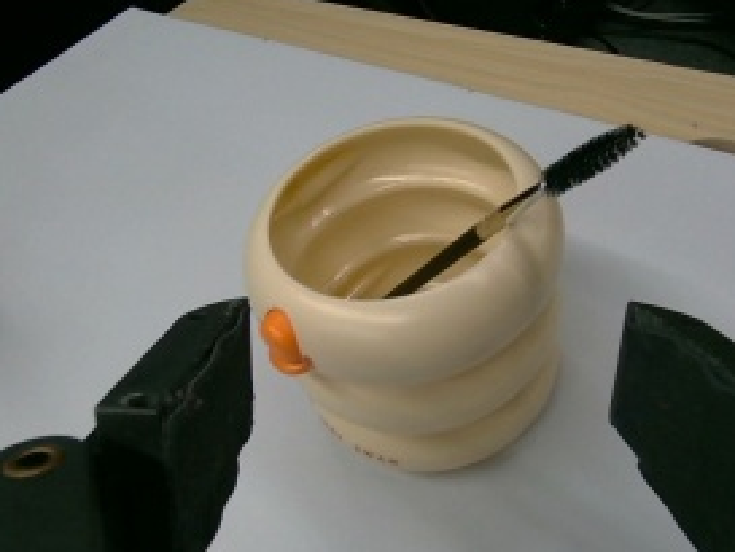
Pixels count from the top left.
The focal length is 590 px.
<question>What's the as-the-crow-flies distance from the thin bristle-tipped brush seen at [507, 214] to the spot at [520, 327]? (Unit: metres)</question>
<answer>Roughly 0.033 metres</answer>
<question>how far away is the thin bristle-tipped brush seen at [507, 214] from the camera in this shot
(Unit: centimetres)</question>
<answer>Roughly 17.0 centimetres</answer>
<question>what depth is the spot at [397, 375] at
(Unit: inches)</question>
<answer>Roughly 6.4 inches</answer>
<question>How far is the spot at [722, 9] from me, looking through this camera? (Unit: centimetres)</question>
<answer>Roughly 143.4 centimetres</answer>
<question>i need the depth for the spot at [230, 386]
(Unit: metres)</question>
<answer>Roughly 0.085 metres</answer>
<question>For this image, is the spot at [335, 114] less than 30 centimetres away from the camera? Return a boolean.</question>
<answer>False</answer>
